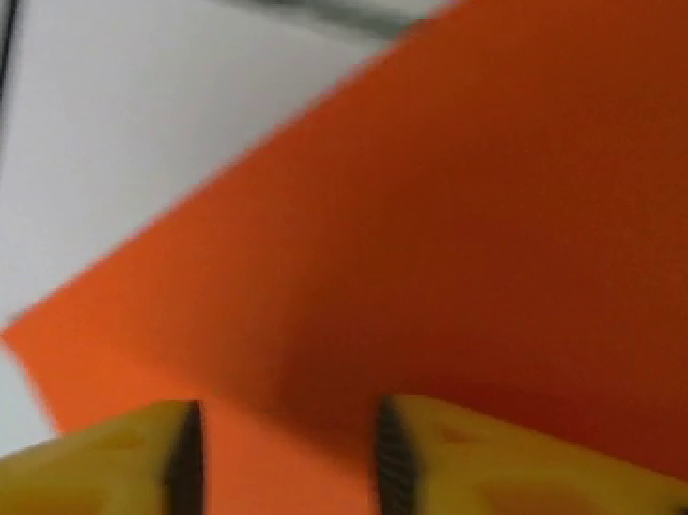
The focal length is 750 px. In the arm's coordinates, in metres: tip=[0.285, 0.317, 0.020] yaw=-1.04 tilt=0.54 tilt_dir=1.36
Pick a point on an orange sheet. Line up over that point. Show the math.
Orange sheet: pixel (581, 218)
Spot straight below the gripper: (322, 400)
Offset right in the image ≈ 0.033 m
Offset up in the image ≈ 0.028 m
Image right, in the arm's axes = (cos(yaw), sin(yaw)) = (cos(-1.04), sin(-1.04)) = (0.506, -0.862)
Image up, in the arm's axes = (-sin(yaw), cos(yaw)) = (0.862, 0.506)
Move = offset right × image right + offset up × image up = 0.033 × (0.506, -0.862) + 0.028 × (0.862, 0.506) = (0.041, -0.014) m
Goal = tip + move = (0.285, 0.317) + (0.041, -0.014) = (0.326, 0.303) m
Length of the move = √(0.041² + (-0.014)²) = 0.043 m
Lined up before the move (within 0.02 m)? 0.043 ≥ 0.02, so no
